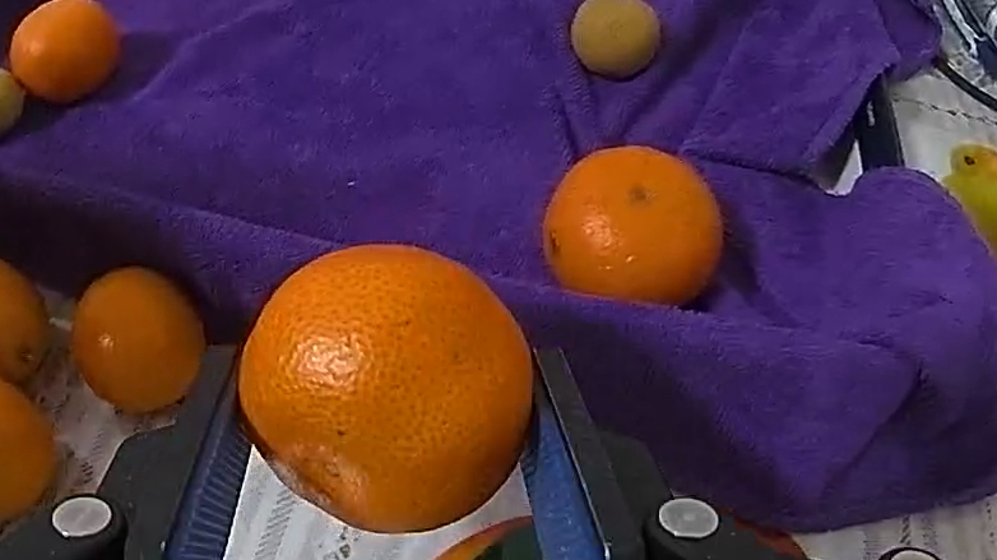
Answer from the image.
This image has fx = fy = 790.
If the robot kept only the right half of the image, would the part of the purple terry towel located at (343, 58) still be visible?
1) no
2) yes
1)
If a finger tracing straight across the picture must touch the bigger mandarin orange located at (634, 225) before the largest round orange located at (385, 369), does it start from the left or right?
1) left
2) right
2)
If both were the same real size, which would look smaller in the photo: the bigger mandarin orange located at (634, 225) or the largest round orange located at (385, 369)?
1) the bigger mandarin orange
2) the largest round orange
1)
To increase the gap between the largest round orange located at (385, 369) and the smaller dull-yellow fruit located at (612, 29) by moving only the largest round orange located at (385, 369), do I sweep it right or left in the image?
1) left
2) right
1)
Where should a robot be, right or left of the purple terry towel located at (343, 58), to push it away from the side edge of the picture it's nearest?
1) right
2) left
2)
